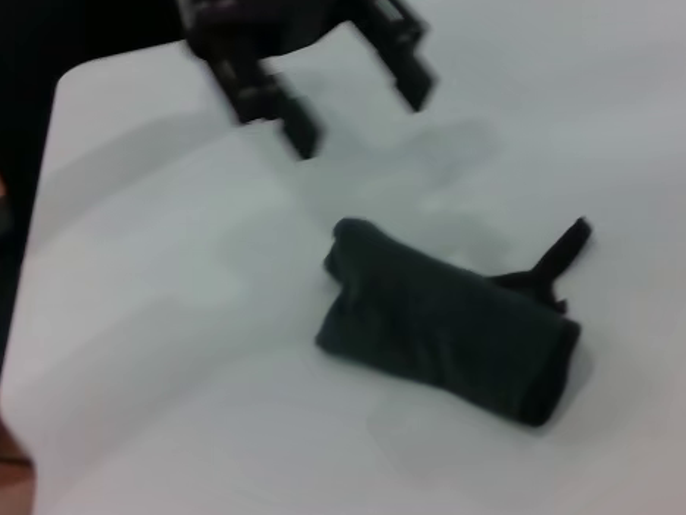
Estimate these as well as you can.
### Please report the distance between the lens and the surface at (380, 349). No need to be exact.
approx. 16in

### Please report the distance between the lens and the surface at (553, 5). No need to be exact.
approx. 26in

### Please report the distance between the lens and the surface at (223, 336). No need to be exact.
approx. 17in

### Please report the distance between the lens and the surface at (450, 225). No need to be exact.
approx. 19in

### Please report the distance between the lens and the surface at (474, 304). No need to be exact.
approx. 15in

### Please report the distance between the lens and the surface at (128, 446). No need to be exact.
approx. 16in

